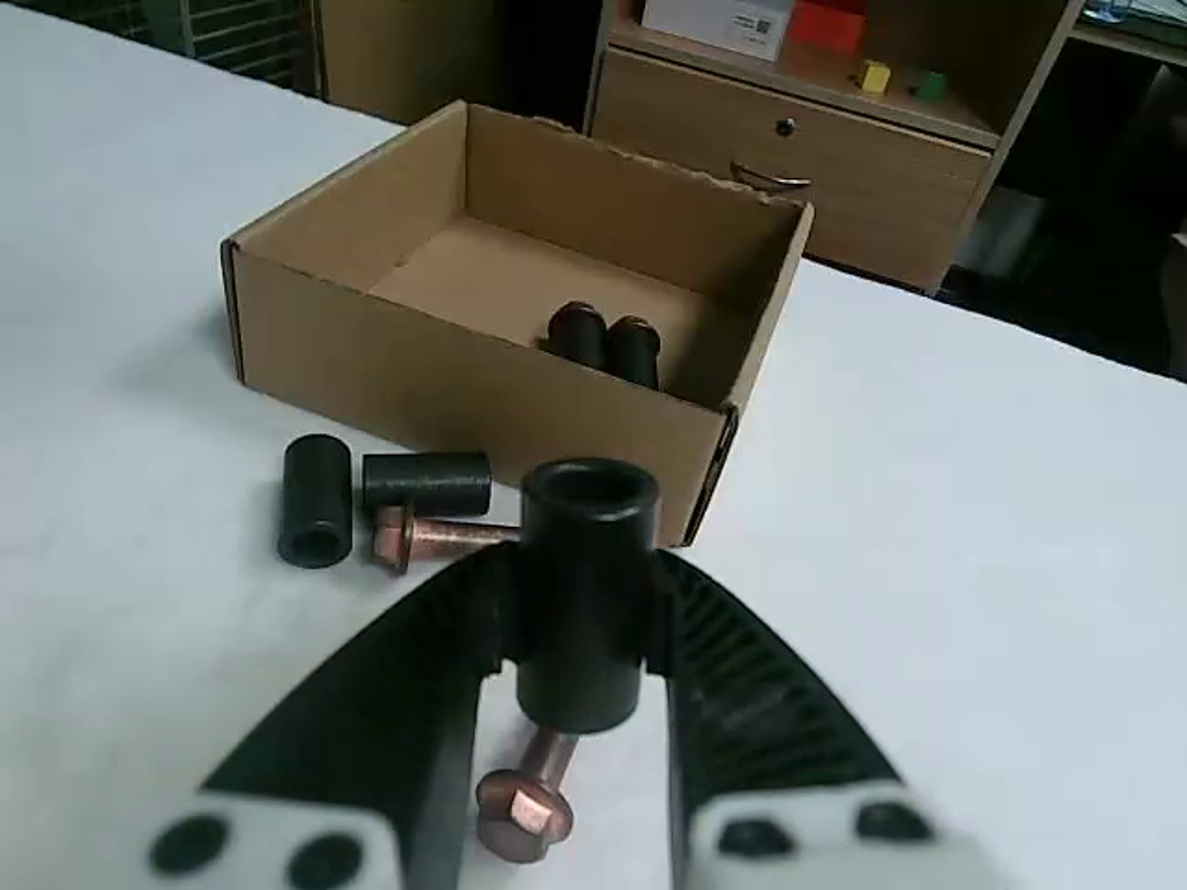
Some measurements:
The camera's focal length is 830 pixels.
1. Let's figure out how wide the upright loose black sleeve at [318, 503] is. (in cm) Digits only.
1.8
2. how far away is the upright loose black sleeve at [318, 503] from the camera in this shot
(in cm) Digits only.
21.6
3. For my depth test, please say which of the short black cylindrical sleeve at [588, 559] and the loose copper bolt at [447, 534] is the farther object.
loose copper bolt
